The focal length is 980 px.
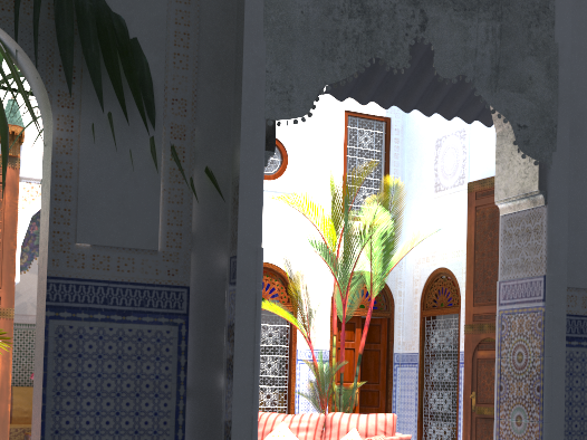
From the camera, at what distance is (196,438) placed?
10.2 feet

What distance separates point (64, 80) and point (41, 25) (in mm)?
173

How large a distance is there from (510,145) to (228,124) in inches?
42.1

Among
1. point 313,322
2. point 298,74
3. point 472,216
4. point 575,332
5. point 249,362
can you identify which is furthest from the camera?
point 313,322

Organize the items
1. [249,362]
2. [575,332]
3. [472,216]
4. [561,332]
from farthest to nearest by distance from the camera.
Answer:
[472,216] → [575,332] → [561,332] → [249,362]

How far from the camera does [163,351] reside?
309 cm

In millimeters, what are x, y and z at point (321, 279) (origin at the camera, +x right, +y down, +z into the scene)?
(248, 522, 8496)

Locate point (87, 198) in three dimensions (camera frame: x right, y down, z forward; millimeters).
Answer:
(-627, -61, 3059)

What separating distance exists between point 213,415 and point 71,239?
713mm

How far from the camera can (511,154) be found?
363 cm

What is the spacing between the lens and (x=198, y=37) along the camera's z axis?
10.8ft

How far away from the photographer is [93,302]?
9.92 ft

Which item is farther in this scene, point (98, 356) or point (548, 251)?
point (548, 251)

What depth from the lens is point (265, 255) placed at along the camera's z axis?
8.31 m

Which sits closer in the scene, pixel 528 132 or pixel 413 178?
pixel 528 132

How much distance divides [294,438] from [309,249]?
2015mm

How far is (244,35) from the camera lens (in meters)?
3.05

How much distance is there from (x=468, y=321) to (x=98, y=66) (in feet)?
16.8

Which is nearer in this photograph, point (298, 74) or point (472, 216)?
point (298, 74)

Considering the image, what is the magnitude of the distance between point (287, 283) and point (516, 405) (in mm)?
4986

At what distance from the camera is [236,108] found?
330cm

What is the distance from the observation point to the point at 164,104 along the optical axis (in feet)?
10.5

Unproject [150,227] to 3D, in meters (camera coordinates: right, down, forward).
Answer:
(-0.45, 0.03, 3.13)
